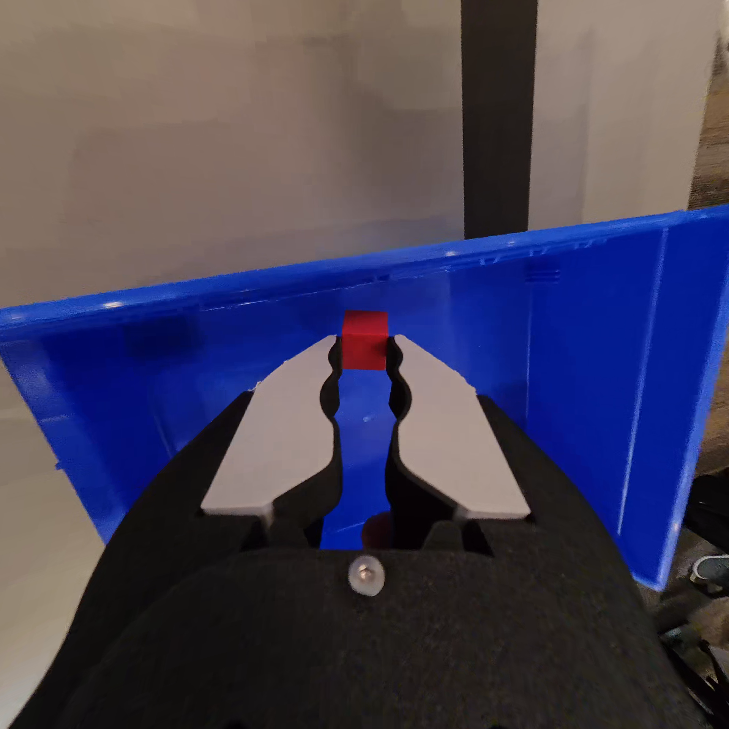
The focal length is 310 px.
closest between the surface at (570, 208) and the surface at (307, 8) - the surface at (307, 8)
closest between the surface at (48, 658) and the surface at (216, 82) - the surface at (216, 82)
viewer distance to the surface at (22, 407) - 6.7 in
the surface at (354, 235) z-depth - 7.3 in
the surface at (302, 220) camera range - 7.0 in
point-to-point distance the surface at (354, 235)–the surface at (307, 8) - 4.2 in
